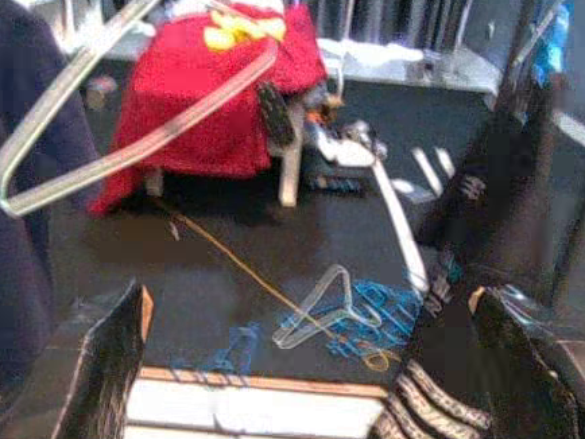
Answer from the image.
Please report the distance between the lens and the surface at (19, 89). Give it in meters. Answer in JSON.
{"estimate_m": 0.523}
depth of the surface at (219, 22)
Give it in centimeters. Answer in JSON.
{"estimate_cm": 161.5}
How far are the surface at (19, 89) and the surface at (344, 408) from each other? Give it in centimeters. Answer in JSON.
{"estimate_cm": 82.6}
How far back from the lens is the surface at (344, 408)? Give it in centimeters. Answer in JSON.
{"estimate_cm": 106.9}
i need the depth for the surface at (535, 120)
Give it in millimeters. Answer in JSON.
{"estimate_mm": 481}
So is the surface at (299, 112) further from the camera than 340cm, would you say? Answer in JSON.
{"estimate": false}
